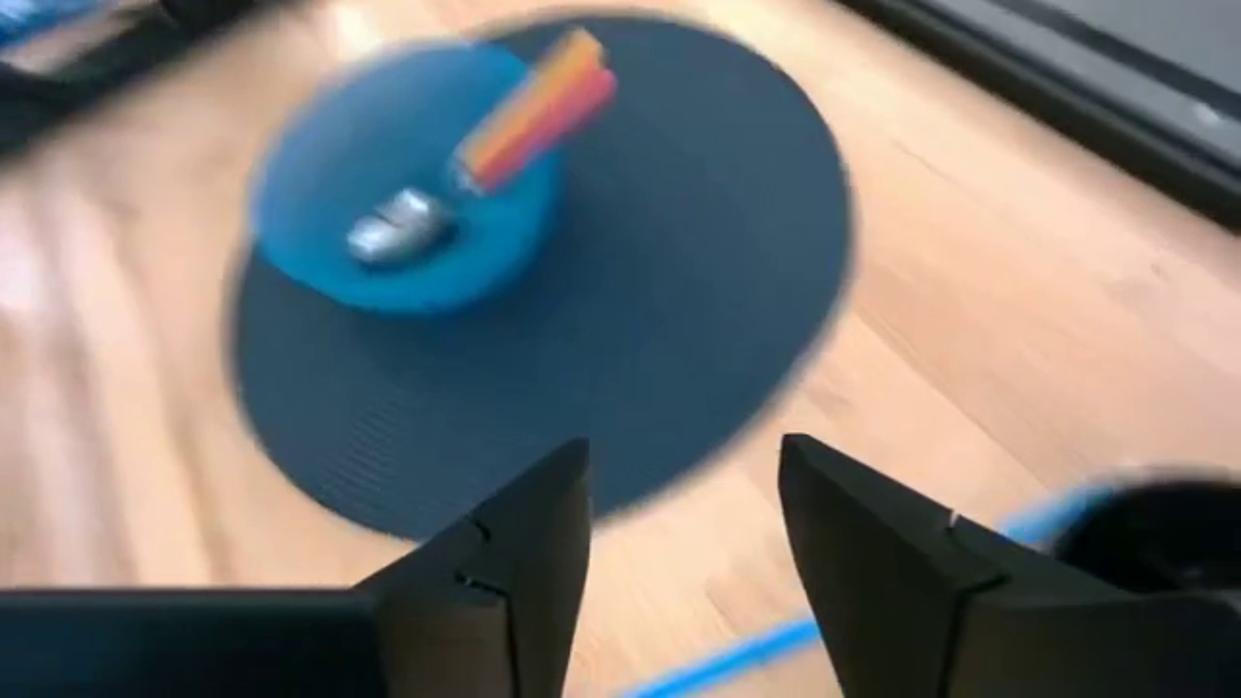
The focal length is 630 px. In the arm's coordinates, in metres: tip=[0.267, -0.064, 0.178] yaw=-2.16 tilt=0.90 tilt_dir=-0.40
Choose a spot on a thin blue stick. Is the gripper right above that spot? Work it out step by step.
Thin blue stick: pixel (795, 636)
Where the gripper would land: (753, 602)
Error right in the image ≈ 0.017 m
Error up in the image ≈ -0.014 m
Image right, in the arm's axes = (cos(yaw), sin(yaw)) = (cos(-2.16), sin(-2.16)) = (-0.556, -0.831)
Image up, in the arm's axes = (-sin(yaw), cos(yaw)) = (0.831, -0.556)
Move = error right * image right + error up * image up = 0.017 * (-0.556, -0.831) + (-0.014) * (0.831, -0.556) = (-0.021, -0.006) m
Goal = tip + move = (0.267, -0.064) + (-0.021, -0.006) = (0.246, -0.070) m
Length of the move = sqrt((-0.021)^2 + (-0.006)^2) = 0.022 m
Lined up (within 0.02 m)? 0.022 >= 0.02, so no
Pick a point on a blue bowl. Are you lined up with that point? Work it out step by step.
Blue bowl: pixel (369, 142)
Where the gripper would land: (753, 602)
Error right in the image ≈ -0.202 m
Error up in the image ≈ 0.261 m
Image right, in the arm's axes = (cos(yaw), sin(yaw)) = (cos(-2.16), sin(-2.16)) = (-0.556, -0.831)
Image up, in the arm's axes = (-sin(yaw), cos(yaw)) = (0.831, -0.556)
Move = error right * image right + error up * image up = -0.202 * (-0.556, -0.831) + 0.261 * (0.831, -0.556) = (0.329, 0.023) m
Goal = tip + move = (0.267, -0.064) + (0.329, 0.023) = (0.596, -0.041) m
Length of the move = sqrt(0.329^2 + 0.023^2) = 0.330 m
Lined up (within 0.02 m)? 0.330 >= 0.02, so no
